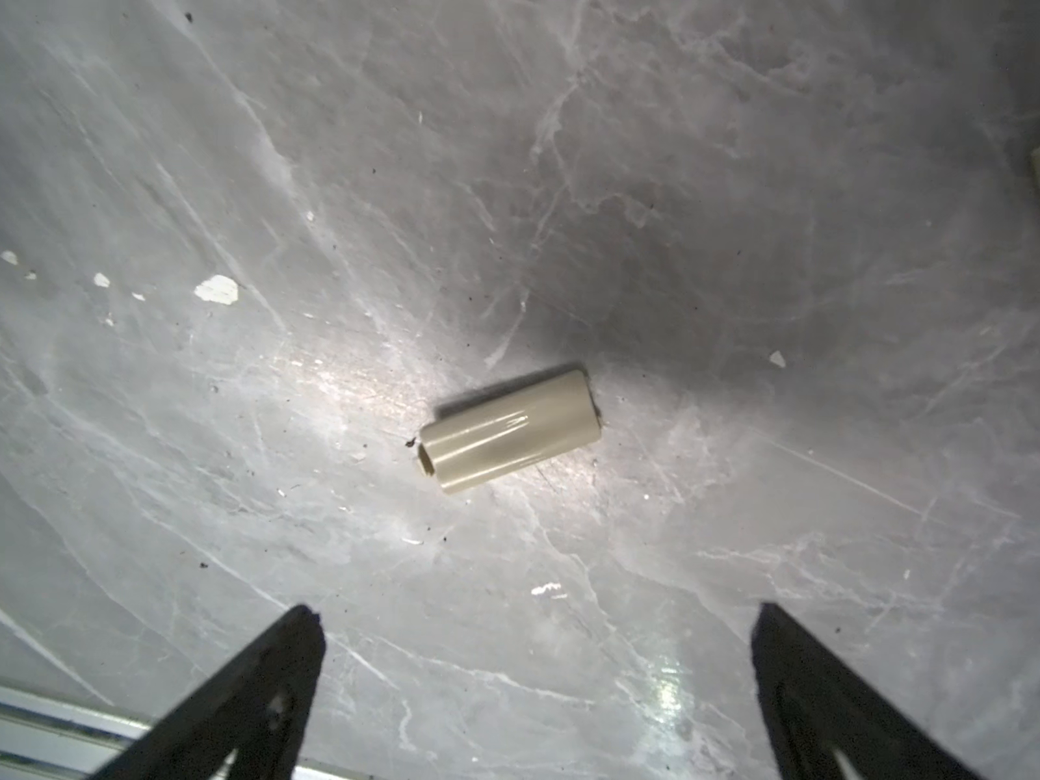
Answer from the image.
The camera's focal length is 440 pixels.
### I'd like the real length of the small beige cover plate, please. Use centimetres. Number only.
6

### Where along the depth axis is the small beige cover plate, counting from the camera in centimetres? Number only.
15

